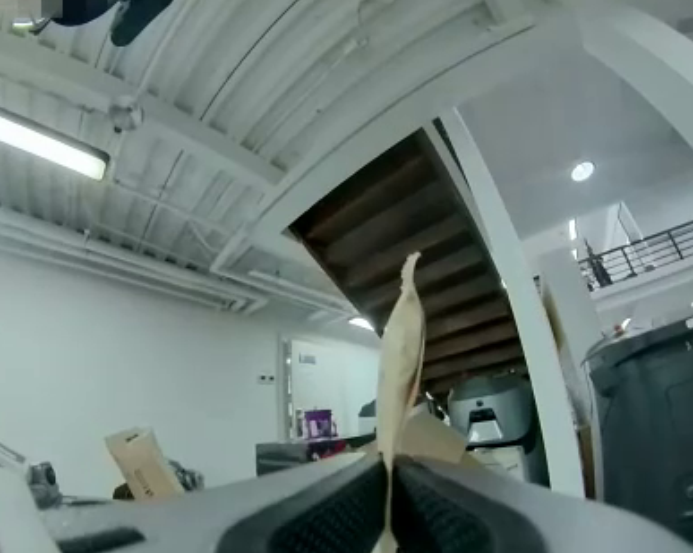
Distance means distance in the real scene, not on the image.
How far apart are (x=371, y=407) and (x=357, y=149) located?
1685 mm

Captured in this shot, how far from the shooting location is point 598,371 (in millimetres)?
599

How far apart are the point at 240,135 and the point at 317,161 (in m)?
0.552

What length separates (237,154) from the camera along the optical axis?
167.1 cm

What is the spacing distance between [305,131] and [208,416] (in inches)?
101.59

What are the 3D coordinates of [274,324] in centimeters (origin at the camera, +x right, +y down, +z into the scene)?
(-88.4, 57.3, 328.2)

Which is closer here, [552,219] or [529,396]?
[529,396]

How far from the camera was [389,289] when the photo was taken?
2321 millimetres

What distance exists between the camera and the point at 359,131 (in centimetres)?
144.2

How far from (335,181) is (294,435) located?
263.3 cm

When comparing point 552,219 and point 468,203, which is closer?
point 468,203

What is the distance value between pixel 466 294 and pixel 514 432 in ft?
3.753

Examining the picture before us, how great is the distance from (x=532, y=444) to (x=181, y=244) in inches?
124.66

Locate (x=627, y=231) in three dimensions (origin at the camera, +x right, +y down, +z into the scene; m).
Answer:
(6.217, -1.342, 4.225)

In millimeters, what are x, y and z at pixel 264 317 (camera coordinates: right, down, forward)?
(-996, 475, 3228)

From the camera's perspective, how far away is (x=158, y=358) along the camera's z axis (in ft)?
7.534

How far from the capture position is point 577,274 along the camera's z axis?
1.472 m

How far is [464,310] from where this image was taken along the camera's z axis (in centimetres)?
221.8

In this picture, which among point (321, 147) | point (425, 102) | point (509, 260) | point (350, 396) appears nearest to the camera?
point (509, 260)

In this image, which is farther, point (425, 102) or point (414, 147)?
point (414, 147)

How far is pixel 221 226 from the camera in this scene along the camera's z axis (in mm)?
2128

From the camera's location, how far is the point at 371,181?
1.855 meters

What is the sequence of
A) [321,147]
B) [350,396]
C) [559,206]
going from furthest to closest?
[559,206] → [350,396] → [321,147]
